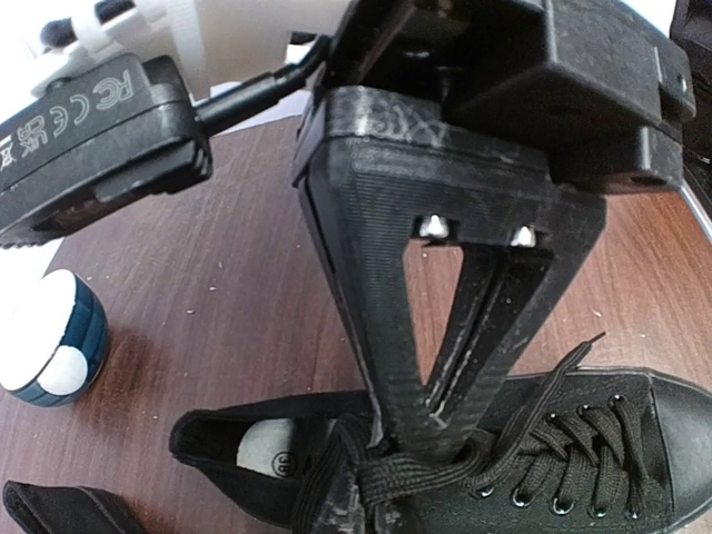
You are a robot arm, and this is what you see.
The surface at x=239, y=266 or the surface at x=320, y=350: which one is nearer the camera?
=> The surface at x=320, y=350.
Between the surface at x=56, y=419 and the surface at x=386, y=334, how far is it? [metres]
=> Approx. 0.332 m.
Between the surface at x=239, y=266 and the surface at x=320, y=350, what's the distance? [metres]
=> Approx. 0.107 m.
